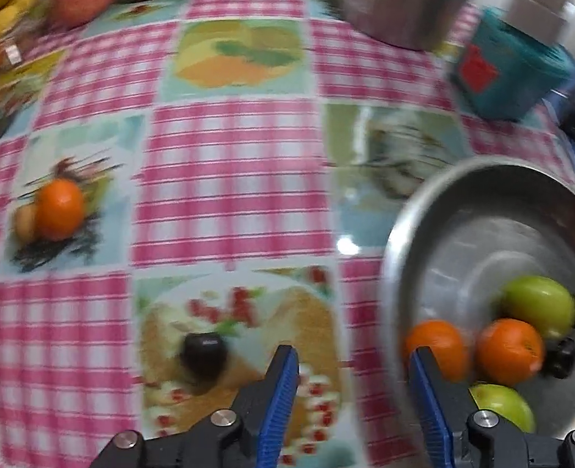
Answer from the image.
[request] Point <125, 301> is less than 10cm from camera, true? Reply YES or NO.
[reply] NO
[request] Which is nearest the camera out of point <502, 139> and point <68, 323>?
[reply] That would be point <68, 323>.
[request] Estimate how far from the lens the dark plum at <202, 354> is.
[reply] Looks like 15.1cm.
[request] How far back from the lens is point <176, 462>?
[reply] The camera is 6.5cm from point <176, 462>.
